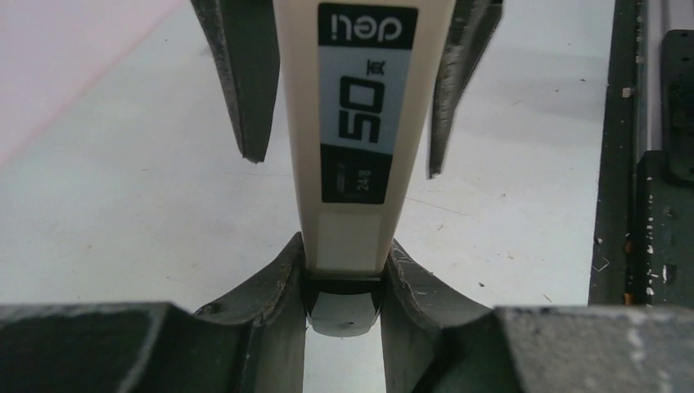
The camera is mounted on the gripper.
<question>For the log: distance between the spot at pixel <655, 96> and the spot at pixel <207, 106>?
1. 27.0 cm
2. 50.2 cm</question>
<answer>2</answer>
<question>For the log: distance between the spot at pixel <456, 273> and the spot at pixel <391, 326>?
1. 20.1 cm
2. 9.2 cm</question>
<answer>1</answer>
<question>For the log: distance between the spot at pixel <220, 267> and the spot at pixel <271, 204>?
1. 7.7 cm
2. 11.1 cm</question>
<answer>1</answer>
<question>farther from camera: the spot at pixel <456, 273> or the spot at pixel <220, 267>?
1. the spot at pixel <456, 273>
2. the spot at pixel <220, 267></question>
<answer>2</answer>
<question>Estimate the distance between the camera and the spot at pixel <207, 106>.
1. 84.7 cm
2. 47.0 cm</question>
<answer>2</answer>
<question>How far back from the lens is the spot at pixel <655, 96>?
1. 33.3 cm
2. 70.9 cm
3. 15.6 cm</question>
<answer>1</answer>
